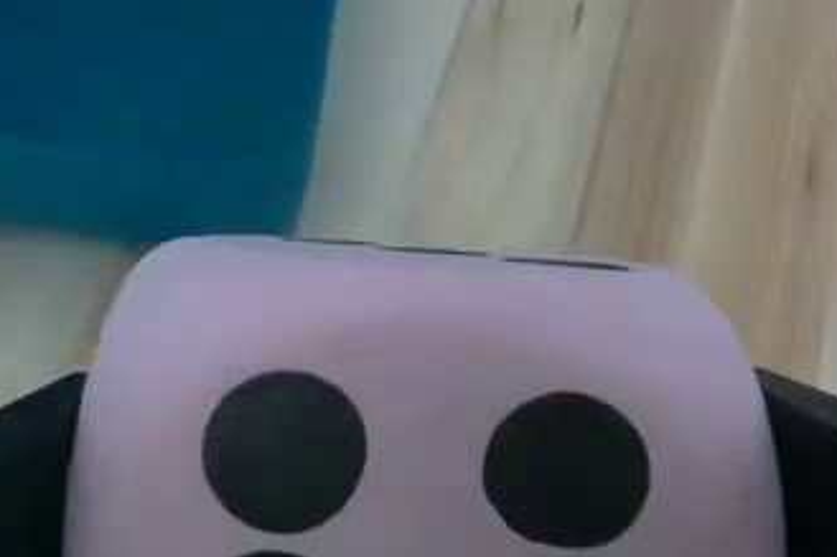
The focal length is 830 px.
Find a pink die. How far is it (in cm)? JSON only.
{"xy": [426, 489], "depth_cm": 8.2}
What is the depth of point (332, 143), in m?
0.261
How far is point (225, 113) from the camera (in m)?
0.263
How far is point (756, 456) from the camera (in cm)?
8.6
